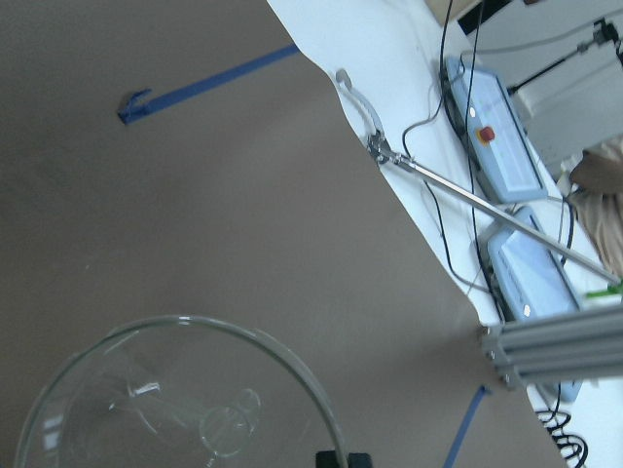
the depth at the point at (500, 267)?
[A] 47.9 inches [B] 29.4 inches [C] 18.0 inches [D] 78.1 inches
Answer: B
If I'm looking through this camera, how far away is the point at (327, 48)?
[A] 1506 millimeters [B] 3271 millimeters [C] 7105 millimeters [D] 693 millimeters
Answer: D
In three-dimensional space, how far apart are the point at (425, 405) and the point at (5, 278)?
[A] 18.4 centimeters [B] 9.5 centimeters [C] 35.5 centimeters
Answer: C
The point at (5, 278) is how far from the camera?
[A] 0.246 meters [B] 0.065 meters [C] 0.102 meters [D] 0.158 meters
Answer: A
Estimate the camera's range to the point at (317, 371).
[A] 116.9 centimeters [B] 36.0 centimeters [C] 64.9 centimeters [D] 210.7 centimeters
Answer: B
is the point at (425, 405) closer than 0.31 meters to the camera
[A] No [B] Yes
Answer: A
